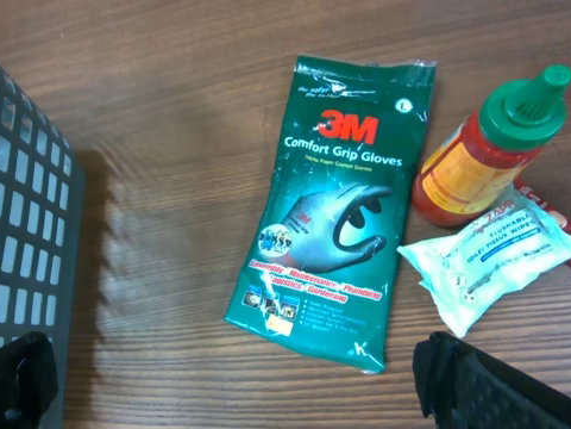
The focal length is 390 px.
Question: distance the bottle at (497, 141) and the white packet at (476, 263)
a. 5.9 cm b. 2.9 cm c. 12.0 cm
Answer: c

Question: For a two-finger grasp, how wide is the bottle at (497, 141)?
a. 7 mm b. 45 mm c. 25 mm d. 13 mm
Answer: b

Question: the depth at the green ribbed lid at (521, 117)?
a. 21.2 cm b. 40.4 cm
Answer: a

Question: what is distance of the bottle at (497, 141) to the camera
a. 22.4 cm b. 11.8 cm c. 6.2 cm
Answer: a

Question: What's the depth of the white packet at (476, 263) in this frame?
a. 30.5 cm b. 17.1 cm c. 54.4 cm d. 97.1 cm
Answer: a

